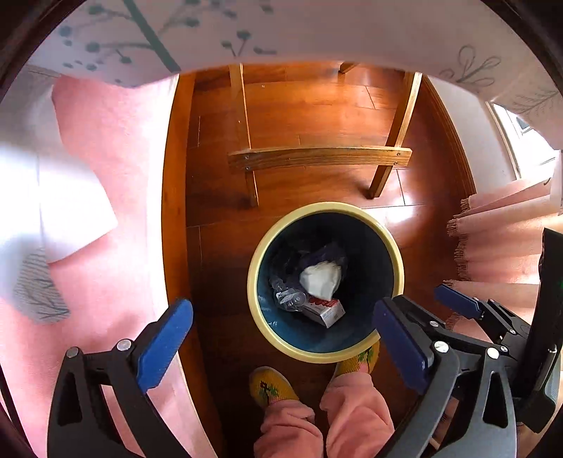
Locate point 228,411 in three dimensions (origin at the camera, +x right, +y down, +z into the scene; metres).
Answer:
(-0.158, 0.524, 0.487)

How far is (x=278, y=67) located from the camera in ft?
2.013

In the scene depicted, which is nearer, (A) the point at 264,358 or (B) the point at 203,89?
(A) the point at 264,358

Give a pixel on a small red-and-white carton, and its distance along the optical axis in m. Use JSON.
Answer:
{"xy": [326, 309], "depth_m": 0.396}

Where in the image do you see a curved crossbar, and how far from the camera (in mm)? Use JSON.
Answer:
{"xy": [320, 156], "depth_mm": 410}

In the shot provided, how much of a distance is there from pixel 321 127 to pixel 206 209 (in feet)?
1.381

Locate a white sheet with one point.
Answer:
[70, 211]

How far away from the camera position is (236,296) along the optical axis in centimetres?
52.4

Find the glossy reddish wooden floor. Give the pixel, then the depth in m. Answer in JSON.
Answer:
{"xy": [316, 116], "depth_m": 0.598}

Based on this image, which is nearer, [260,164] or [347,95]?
[260,164]

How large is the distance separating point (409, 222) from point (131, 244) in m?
0.665

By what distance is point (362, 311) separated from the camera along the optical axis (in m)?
0.362

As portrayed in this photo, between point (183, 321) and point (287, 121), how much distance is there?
2.089 feet

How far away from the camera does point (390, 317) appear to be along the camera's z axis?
89 millimetres

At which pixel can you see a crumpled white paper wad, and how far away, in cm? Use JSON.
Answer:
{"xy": [320, 278], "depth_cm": 42.5}

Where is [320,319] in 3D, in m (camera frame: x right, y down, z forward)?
(0.076, 0.156, 0.394)

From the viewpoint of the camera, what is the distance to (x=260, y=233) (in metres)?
0.546

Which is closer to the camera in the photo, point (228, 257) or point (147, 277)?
point (147, 277)

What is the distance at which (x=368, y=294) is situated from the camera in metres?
0.367

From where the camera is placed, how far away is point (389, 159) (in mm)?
428

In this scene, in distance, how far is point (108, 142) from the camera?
13.1 cm

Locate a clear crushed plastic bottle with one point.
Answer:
(290, 298)

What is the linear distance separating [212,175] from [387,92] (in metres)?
0.734
